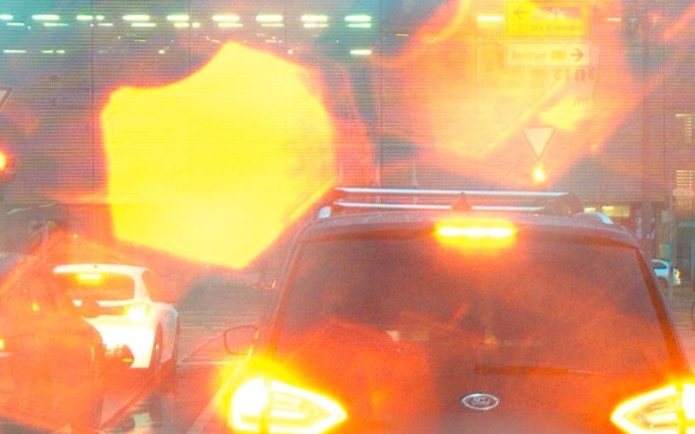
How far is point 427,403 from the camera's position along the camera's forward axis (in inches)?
185

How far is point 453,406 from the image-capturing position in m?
4.65

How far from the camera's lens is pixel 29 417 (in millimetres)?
9939

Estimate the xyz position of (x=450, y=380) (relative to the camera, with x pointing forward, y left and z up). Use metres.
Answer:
(4.69, -0.34, -0.51)

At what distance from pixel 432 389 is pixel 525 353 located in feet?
1.06

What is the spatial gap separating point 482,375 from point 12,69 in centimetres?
2256

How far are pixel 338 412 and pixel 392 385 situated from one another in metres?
0.20

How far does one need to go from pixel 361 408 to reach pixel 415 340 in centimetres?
29

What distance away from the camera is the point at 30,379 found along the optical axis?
1015 centimetres

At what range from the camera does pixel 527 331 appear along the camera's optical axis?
470 cm

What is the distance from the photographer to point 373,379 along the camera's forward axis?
15.5 ft

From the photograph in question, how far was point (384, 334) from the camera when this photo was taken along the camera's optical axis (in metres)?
4.66

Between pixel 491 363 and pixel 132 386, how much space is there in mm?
13635

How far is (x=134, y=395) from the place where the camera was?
17877mm

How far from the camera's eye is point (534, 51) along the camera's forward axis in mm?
27070

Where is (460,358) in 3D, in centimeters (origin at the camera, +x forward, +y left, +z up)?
(467, -37, -44)

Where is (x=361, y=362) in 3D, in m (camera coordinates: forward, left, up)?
(4.75, -0.05, -0.46)
